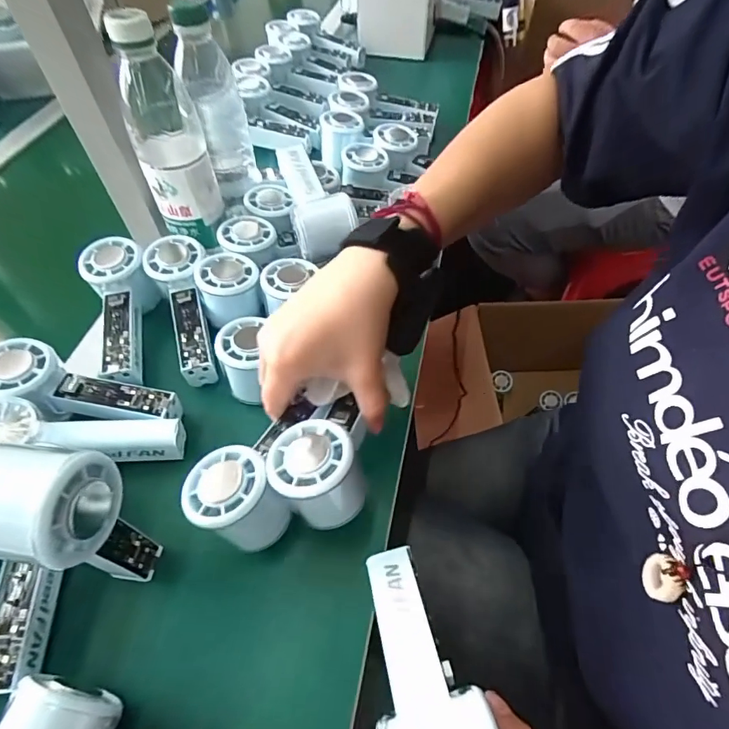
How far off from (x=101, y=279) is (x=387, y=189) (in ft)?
1.065

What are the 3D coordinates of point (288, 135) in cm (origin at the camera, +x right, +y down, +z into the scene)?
(-10.5, -31.8, 66.1)

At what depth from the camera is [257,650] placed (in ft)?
1.014

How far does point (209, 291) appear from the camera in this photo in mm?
428

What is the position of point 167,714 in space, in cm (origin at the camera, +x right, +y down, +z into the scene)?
(-12.4, 22.2, 27.8)

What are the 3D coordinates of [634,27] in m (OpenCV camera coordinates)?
(0.153, -0.190, 0.264)

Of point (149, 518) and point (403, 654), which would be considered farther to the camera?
point (149, 518)

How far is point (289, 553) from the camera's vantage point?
0.352 metres

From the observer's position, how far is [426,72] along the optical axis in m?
0.878

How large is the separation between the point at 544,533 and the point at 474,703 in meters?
0.189

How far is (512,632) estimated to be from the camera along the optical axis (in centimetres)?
36.5

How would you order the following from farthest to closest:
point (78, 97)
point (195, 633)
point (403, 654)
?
point (78, 97) > point (195, 633) > point (403, 654)

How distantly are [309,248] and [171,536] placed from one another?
0.284 meters

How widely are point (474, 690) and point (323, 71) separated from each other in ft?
2.822

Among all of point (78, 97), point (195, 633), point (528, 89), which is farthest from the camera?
point (78, 97)

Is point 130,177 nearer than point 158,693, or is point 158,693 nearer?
point 158,693

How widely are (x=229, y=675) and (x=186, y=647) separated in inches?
1.42

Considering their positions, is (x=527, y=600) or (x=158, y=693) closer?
(x=158, y=693)

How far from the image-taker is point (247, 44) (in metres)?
1.426

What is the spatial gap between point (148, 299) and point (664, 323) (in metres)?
0.469

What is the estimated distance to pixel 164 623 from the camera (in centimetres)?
31.4

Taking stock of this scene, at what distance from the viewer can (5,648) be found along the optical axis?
0.275 metres

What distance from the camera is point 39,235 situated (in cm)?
91.8
